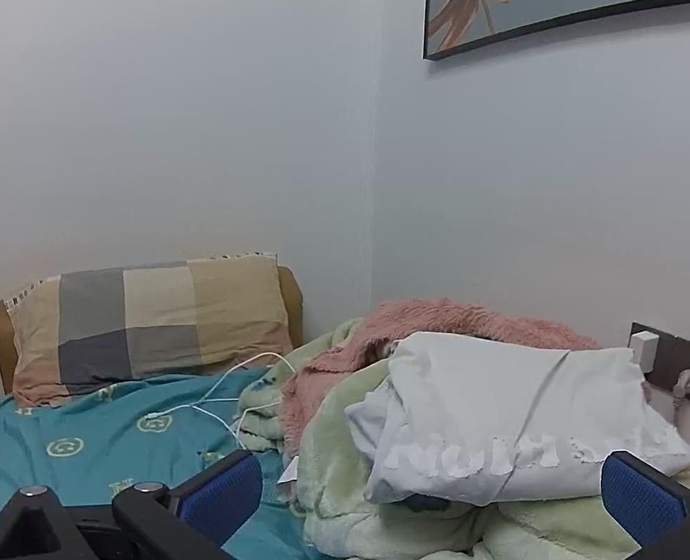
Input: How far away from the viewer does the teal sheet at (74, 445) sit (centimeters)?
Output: About 85.0 cm
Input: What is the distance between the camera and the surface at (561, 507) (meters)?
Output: About 0.379 m
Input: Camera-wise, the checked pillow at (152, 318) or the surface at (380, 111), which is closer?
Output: The checked pillow at (152, 318)
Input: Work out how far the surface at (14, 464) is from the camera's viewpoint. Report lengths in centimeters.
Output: About 76.4 cm
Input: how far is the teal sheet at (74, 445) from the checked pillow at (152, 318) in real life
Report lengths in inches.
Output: About 15.4 in
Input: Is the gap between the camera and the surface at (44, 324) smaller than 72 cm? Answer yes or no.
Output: No
